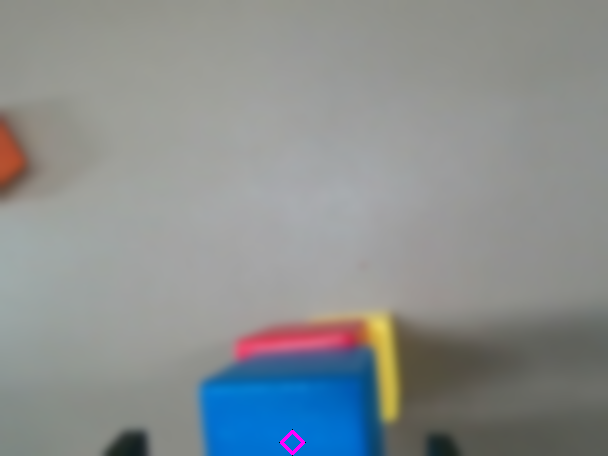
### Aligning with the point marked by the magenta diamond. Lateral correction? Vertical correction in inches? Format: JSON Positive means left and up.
{"left_in": -0.1, "up_in": 0.6}

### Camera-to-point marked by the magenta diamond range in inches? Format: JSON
{"value_in": 5.4}

